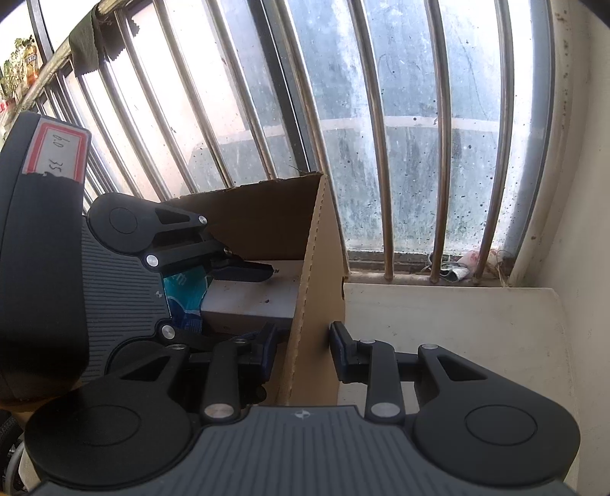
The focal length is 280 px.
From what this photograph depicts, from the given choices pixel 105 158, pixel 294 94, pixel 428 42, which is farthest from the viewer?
pixel 105 158

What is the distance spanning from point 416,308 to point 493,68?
1.401 ft

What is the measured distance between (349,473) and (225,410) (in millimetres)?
32

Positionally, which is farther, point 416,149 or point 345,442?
point 416,149

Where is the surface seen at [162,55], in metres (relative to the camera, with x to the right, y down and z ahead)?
(-0.294, -0.437, 0.416)

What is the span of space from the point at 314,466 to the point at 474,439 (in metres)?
0.033

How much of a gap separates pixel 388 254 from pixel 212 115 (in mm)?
501

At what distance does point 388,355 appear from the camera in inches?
3.44

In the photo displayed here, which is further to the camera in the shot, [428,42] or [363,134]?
[363,134]

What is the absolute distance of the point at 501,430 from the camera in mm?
43

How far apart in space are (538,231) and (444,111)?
0.323 meters

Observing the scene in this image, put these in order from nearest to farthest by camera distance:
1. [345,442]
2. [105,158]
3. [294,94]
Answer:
[345,442]
[294,94]
[105,158]

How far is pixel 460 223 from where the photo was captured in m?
0.564

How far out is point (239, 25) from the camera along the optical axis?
0.364 meters

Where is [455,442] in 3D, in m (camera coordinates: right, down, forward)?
(0.031, 0.036, 0.043)

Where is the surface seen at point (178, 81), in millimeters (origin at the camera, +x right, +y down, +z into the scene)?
(-262, -384, 460)

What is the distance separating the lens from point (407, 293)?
225 millimetres

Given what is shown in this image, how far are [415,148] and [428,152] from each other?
1.10 inches

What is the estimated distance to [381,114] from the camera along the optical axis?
427mm

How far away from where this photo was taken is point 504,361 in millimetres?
159

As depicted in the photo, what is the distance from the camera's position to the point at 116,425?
4.5 cm

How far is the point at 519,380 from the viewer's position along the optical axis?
145 mm
